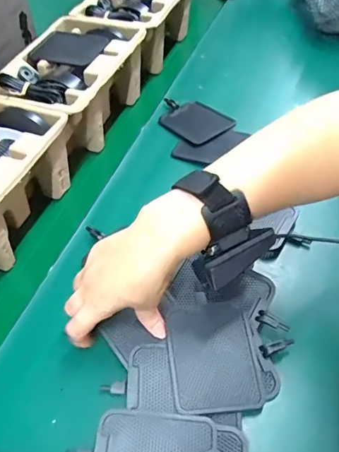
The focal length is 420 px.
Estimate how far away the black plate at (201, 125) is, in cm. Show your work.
Endpoints: (164, 98), (226, 131)
Actual size ≈ 10.7 cm
Apparent size = √((226 − 164)² + (131 − 98)²) = 70 px
Distance from the camera = focal length × actual size ÷ apparent size = 420 × 10.7 ÷ 70 = 64.2 cm
